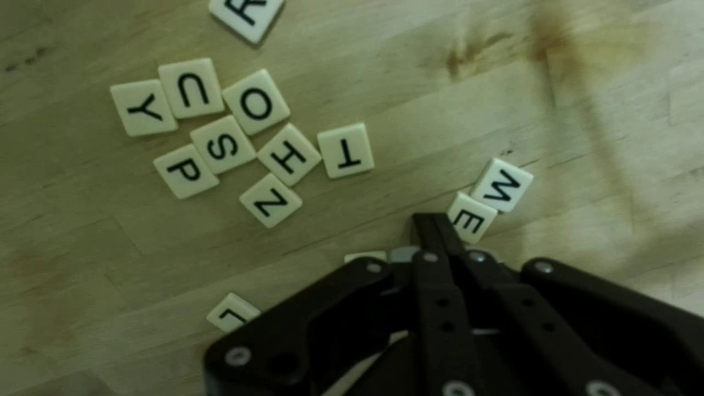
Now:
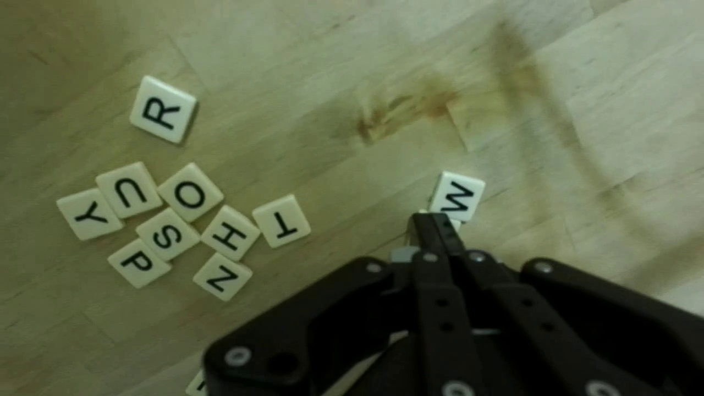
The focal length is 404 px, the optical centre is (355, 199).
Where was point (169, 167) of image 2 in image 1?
[239, 69]
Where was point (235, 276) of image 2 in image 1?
[285, 202]
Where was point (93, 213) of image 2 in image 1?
[148, 107]
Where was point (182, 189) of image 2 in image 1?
[249, 96]
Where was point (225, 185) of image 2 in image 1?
[295, 100]
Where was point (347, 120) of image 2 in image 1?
[439, 50]
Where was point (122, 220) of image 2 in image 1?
[178, 120]
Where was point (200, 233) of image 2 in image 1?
[258, 149]
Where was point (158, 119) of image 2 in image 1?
[240, 10]
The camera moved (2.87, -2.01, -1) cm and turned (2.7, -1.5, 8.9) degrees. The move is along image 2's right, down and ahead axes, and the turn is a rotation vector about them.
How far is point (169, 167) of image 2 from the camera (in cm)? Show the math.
Same point in image 1: (239, 69)
Lens distortion: small
Without the rotation = (239, 69) rotated by (-2.7, 1.5, -8.9) degrees = (235, 109)
Disparity in x = 235 - 169 = 66 px
Pixels from centre = 235 - 355 = -120 px
Depth = (focal length * move right - pixels from centre * move ahead) / disparity = (404 * 2.87 - (-120) * (-1)) / 66 = (1159.48 - 120) / 66 = 1039.48 / 66 = 15.7 cm
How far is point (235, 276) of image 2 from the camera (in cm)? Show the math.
Same point in image 1: (285, 202)
Lens distortion: small
Without the rotation = (285, 202) rotated by (-2.7, 1.5, -8.9) degrees = (298, 231)
Disparity in x = 298 - 235 = 63 px
Pixels from centre = 298 - 355 = -57 px
Depth = (focal length * move right - pixels from centre * move ahead) / disparity = (404 * 2.87 - (-57) * (-1)) / 63 = (1159.48 - 57) / 63 = 1102.48 / 63 = 17.5 cm
